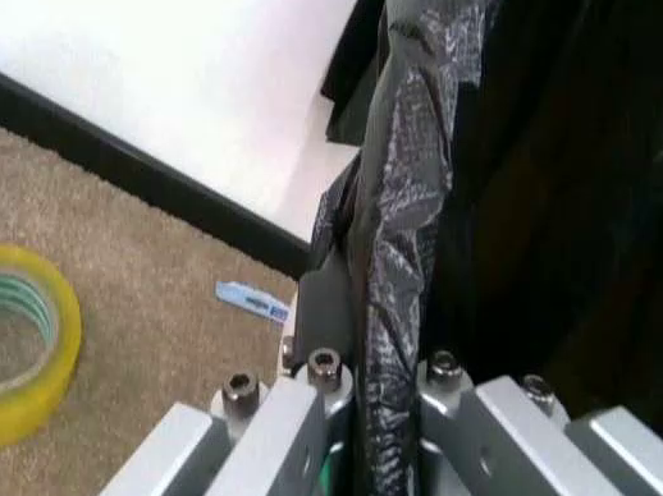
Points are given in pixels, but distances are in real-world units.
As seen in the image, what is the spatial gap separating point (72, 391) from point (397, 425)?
0.387 m

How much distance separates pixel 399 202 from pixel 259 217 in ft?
1.483

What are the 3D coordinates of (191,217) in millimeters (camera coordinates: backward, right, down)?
(-524, -179, -28)

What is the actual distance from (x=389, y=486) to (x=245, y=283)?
18.46 inches

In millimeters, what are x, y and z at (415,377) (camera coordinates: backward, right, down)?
(-90, 18, 21)

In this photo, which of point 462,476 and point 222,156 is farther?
point 222,156

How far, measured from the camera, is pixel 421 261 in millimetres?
93

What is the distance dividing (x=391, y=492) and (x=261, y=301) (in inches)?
18.25

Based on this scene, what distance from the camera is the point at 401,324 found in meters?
0.090

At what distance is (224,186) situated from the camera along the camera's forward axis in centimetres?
50.5

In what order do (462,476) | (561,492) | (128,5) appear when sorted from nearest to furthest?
(561,492) → (462,476) → (128,5)

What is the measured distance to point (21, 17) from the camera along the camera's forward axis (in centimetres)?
38.1

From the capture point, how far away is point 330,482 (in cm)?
9.0

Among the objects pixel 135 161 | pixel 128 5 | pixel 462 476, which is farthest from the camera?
pixel 135 161

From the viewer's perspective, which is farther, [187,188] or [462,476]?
[187,188]

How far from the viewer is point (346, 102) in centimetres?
36.6

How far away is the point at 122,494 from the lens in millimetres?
64

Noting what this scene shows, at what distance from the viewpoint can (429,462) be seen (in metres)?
0.090

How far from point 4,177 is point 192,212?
19.5 cm

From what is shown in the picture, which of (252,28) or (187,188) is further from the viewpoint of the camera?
(187,188)

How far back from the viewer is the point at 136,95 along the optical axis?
43.3 centimetres

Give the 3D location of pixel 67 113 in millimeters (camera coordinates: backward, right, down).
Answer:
(-441, -286, -109)

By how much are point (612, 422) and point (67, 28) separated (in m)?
0.472
